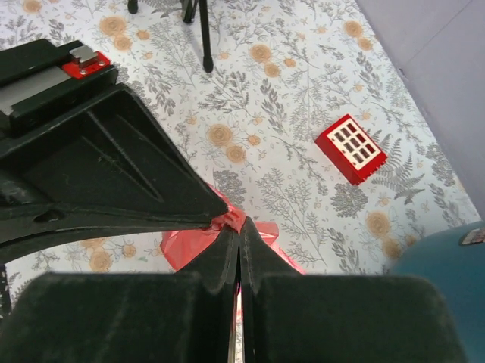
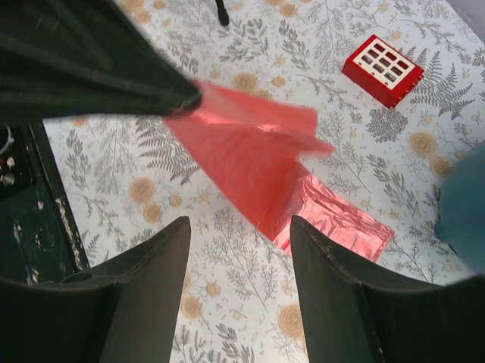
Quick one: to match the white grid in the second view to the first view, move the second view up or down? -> down
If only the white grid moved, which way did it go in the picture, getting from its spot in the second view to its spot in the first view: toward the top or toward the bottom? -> toward the bottom
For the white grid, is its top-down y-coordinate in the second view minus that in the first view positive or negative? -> negative
